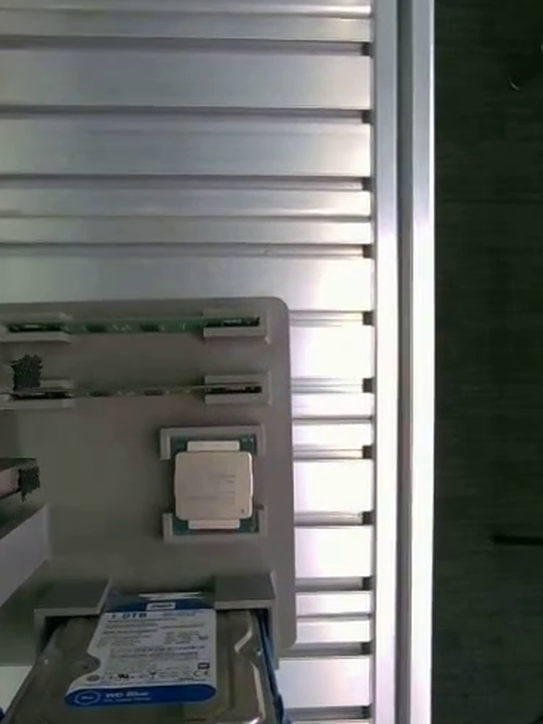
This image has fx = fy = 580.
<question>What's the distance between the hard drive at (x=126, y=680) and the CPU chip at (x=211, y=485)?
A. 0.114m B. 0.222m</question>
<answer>A. 0.114m</answer>
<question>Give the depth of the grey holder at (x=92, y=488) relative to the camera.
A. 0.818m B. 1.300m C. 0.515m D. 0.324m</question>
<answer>D. 0.324m</answer>
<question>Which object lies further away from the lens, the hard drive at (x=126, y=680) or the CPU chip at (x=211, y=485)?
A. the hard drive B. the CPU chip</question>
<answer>B. the CPU chip</answer>
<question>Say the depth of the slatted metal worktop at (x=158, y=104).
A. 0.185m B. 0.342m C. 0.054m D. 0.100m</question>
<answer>B. 0.342m</answer>
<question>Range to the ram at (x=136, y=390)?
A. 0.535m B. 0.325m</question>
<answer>B. 0.325m</answer>
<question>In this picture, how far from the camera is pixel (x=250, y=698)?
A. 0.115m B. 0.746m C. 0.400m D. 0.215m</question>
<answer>D. 0.215m</answer>
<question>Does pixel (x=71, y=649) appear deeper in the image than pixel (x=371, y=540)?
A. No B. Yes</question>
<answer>A. No</answer>
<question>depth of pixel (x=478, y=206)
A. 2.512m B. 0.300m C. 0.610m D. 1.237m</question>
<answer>D. 1.237m</answer>
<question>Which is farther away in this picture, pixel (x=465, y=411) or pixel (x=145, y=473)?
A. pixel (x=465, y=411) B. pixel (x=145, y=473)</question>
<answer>A. pixel (x=465, y=411)</answer>
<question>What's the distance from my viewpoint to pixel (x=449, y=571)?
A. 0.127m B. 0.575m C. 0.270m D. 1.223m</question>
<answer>D. 1.223m</answer>
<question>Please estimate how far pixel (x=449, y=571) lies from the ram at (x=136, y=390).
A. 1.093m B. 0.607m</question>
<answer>A. 1.093m</answer>
